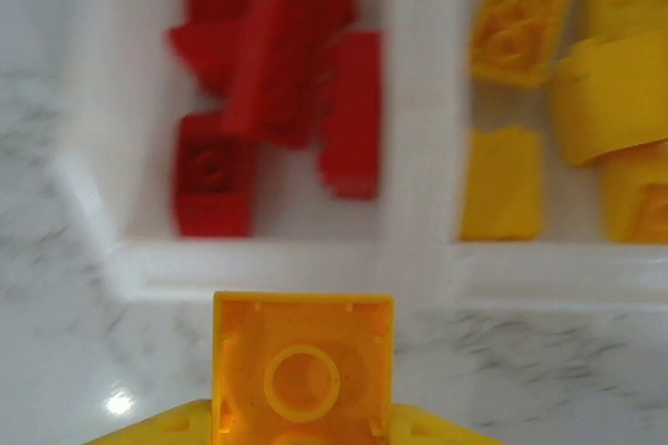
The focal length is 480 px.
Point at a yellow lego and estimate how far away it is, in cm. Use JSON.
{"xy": [520, 21], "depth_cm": 19.5}
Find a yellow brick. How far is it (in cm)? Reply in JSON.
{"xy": [618, 98], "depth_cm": 17.2}
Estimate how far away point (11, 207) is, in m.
0.25
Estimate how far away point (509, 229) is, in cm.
17.0
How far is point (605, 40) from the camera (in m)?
0.18
